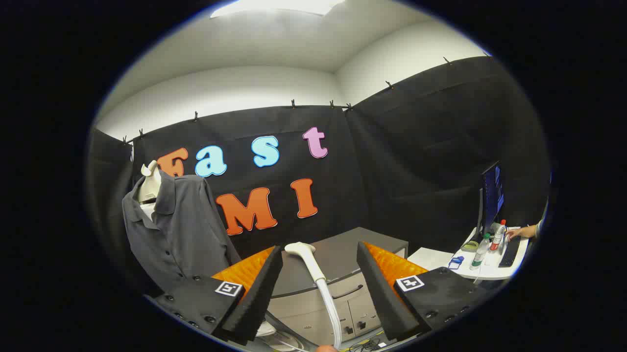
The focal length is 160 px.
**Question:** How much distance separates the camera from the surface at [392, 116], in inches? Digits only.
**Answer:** 42.9

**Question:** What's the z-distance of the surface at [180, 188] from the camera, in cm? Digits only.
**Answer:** 34.9

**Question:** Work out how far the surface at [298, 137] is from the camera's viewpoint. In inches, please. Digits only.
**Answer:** 49.5

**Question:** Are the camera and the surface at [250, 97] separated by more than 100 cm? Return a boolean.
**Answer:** true

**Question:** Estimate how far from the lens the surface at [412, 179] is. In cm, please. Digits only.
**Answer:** 105.8

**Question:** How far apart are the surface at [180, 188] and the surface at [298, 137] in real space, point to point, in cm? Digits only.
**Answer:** 104.2

